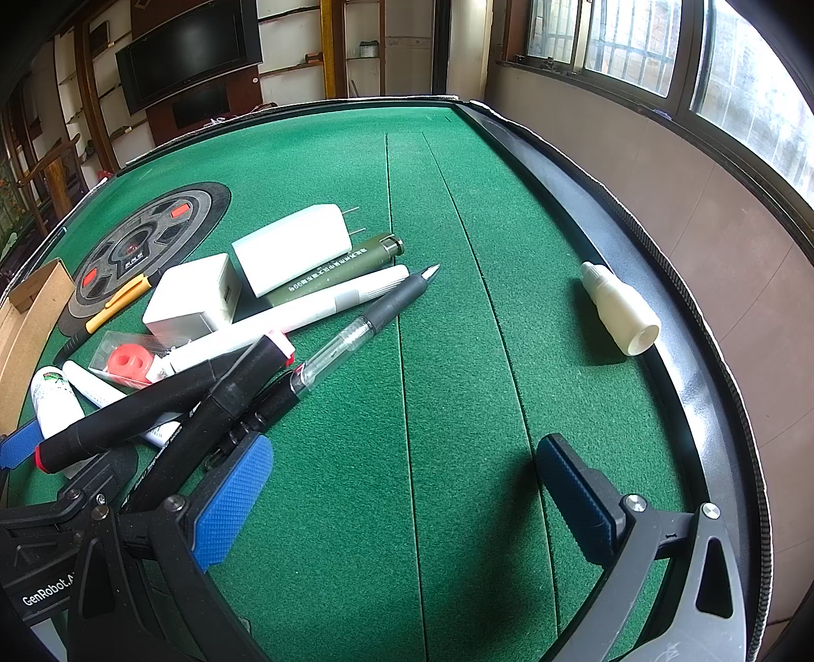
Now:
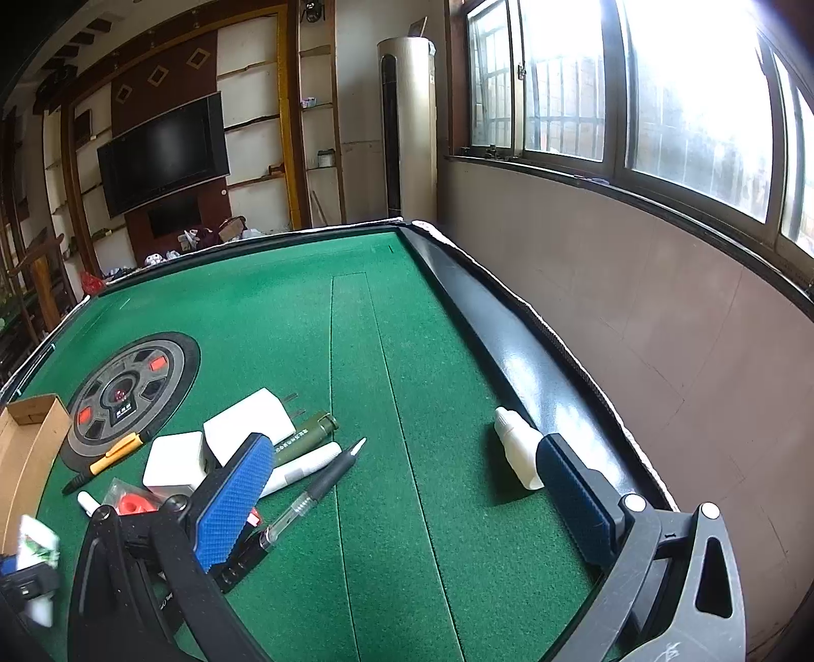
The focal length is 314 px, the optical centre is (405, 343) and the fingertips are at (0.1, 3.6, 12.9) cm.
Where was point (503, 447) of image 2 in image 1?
[594, 303]
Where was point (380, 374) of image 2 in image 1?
[449, 212]
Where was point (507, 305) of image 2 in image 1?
[578, 182]
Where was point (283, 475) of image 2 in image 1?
[332, 298]
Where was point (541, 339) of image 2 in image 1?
[615, 219]
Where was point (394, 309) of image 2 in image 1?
[458, 163]
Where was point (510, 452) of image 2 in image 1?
[604, 308]
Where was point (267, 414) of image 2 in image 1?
[320, 223]
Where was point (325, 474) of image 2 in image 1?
[388, 299]
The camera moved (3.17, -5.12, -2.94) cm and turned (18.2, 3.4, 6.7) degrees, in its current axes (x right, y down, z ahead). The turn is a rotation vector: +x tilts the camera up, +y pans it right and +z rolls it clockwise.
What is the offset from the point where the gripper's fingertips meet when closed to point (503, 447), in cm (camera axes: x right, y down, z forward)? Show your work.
Match in image 1: (594, 303)
Lens distortion: too large to triangulate
Depth by eye ≈ 19.3 cm
Right of the camera ≈ 6.5 cm
Down from the camera ≈ 6.9 cm
From the fingertips = (right, down, depth) − fingertips = (6.5, 6.9, 19.3) − (0.1, 3.6, 12.9) = (6.4, 3.3, 6.4) cm
Between the fingers? no
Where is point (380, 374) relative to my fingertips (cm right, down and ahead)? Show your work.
Match in image 1: (449, 212)
Lens distortion: too large to triangulate
Depth by eye ≈ 25.9 cm
Right of the camera = (x − centre x) × depth / focal length = (380 − 405) × 25.9 / 314 = -2.1 cm
Down from the camera = (y − centre y) × depth / focal length = (374 − 343) × 25.9 / 314 = 2.6 cm
From the fingertips = (right, down, depth) − fingertips = (-2.1, 2.6, 25.9) − (0.1, 3.6, 12.9) = (-2.2, -1.0, 13.0) cm
Between the fingers? no
